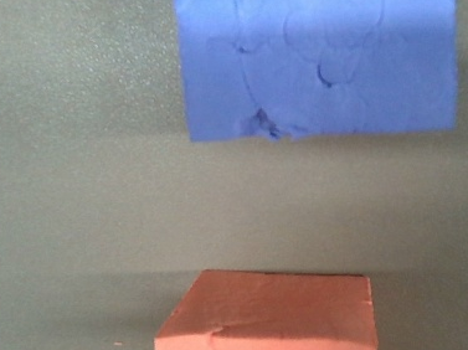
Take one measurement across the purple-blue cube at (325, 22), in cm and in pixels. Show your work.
Physical span: about 6.0 cm
Edge pixels: (176, 22), (456, 22)
Span in pixels = 456 - 176 = 280 px
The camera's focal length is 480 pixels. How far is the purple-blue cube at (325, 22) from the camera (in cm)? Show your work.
Distance from the camera = focal length * physical span / span in pixels = 480 * 6.0 / 280 = 10.3 cm
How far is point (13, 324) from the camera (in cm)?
18.6
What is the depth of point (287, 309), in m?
0.151
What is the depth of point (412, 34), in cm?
10.5
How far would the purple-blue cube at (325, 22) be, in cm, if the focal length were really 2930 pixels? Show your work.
Distance from the camera = focal length * physical span / span in pixels = 2930 * 6.0 / 280 = 62.8 cm
